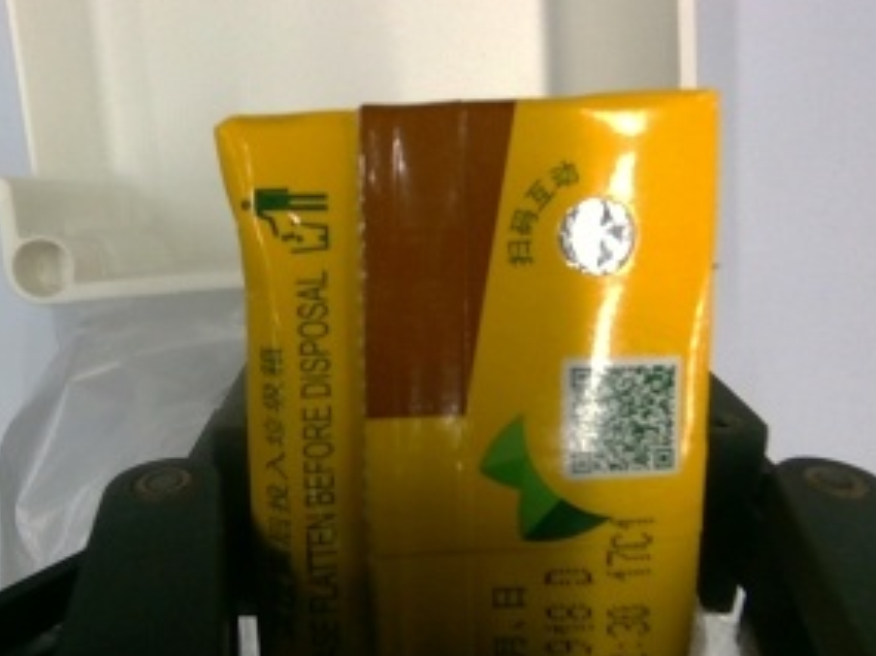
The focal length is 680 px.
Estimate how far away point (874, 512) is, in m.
0.068
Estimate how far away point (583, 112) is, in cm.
6.0
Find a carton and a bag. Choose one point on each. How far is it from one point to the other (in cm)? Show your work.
Carton: at (465, 363), depth ~ 6.2 cm
Bag: at (106, 428), depth ~ 20.2 cm
Difference in the image plane ~ 10.2 cm
Depth difference = 20.2 - 6.2 = 14.0 cm
Distance = sqrt(difference in the image plane**2 + depth difference**2) = sqrt(10.2**2 + 14.0**2) = 17.3 cm
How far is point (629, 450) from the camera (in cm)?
6.5
